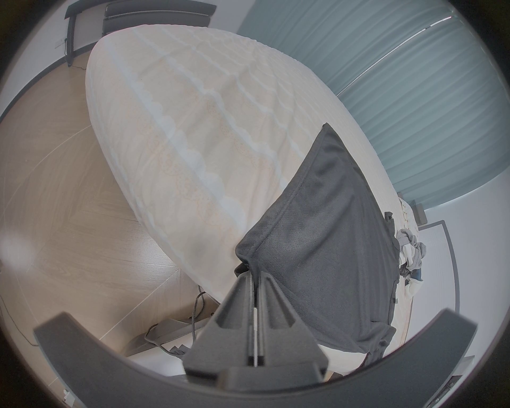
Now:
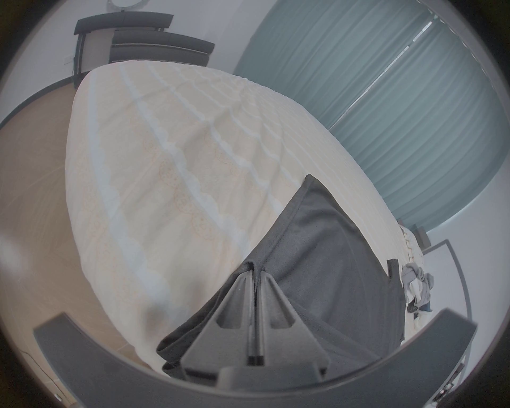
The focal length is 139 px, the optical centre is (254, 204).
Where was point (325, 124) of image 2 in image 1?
[333, 90]
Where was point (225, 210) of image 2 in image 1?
[257, 140]
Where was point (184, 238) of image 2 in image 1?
[231, 153]
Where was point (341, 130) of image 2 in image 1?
[350, 97]
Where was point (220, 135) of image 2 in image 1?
[244, 88]
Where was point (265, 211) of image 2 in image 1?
[285, 146]
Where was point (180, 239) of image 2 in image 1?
[228, 154]
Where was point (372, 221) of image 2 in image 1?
[372, 181]
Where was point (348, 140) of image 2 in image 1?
[355, 108]
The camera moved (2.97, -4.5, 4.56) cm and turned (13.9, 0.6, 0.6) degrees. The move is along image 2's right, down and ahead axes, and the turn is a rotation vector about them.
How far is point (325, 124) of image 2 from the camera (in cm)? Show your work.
In image 1: (333, 90)
Lens distortion: too large to triangulate
Depth by eye ≈ 128.7 cm
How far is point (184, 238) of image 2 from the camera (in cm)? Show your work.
In image 1: (231, 153)
Lens distortion: too large to triangulate
Depth by eye ≈ 10.2 cm
